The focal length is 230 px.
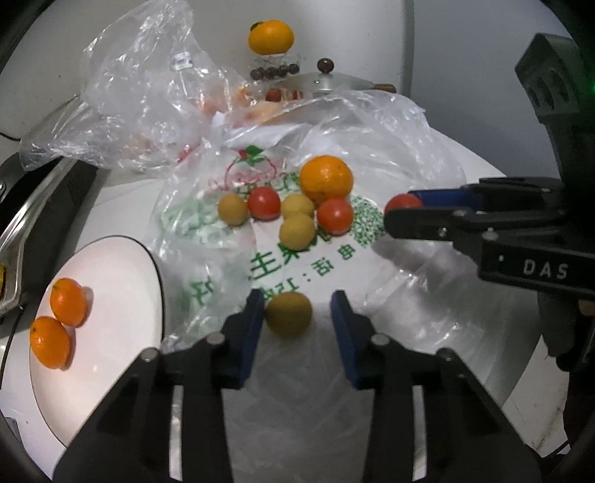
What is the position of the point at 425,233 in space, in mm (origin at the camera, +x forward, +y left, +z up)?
(106, -68, 3)

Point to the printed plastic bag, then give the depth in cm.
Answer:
(260, 260), 16.5 cm

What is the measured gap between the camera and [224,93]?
0.257m

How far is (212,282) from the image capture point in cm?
15.1

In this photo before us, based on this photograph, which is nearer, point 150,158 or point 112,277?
point 112,277

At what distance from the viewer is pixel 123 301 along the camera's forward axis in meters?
0.134

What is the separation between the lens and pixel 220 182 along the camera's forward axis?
0.637 ft

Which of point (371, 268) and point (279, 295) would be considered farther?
point (371, 268)

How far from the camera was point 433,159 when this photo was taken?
181 millimetres

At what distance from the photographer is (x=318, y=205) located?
0.600 feet

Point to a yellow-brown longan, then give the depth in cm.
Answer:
(289, 313), 11.0 cm

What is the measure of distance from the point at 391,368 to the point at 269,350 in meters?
0.078

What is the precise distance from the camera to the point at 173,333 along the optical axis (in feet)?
0.347

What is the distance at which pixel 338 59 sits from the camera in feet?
1.696

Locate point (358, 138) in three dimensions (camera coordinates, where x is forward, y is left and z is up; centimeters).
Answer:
(20.7, -6.3, 10.2)

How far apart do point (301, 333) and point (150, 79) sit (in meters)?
0.316

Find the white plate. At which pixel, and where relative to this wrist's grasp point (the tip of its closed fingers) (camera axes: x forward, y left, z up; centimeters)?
(119, 282), offset (1.2, 14.4, 0.0)

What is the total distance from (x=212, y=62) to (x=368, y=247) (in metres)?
0.322

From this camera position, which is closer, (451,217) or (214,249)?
(451,217)

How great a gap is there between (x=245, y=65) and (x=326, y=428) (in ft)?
1.876
